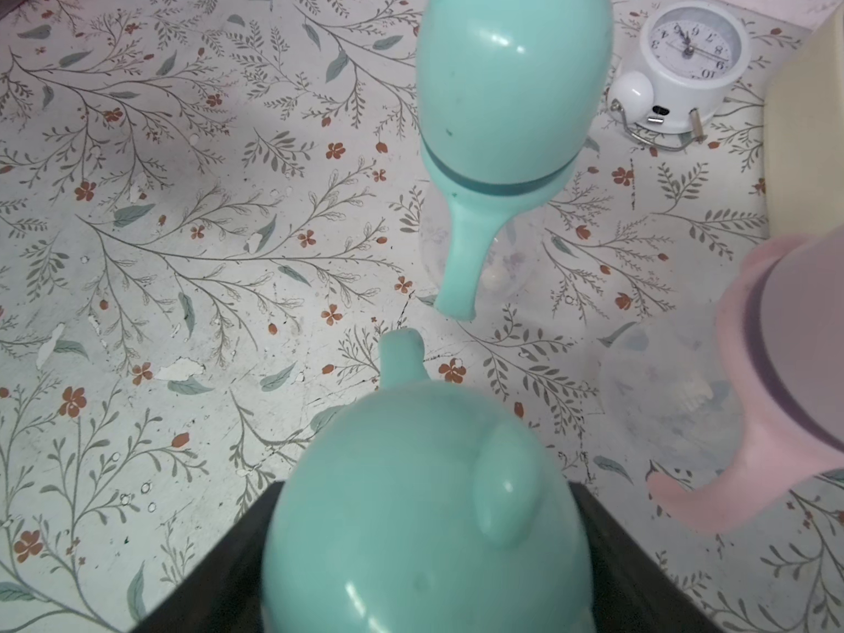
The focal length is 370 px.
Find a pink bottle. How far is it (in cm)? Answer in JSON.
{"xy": [835, 325], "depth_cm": 10.2}
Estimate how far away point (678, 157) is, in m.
0.303
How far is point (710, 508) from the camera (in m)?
0.135
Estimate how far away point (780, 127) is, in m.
0.275
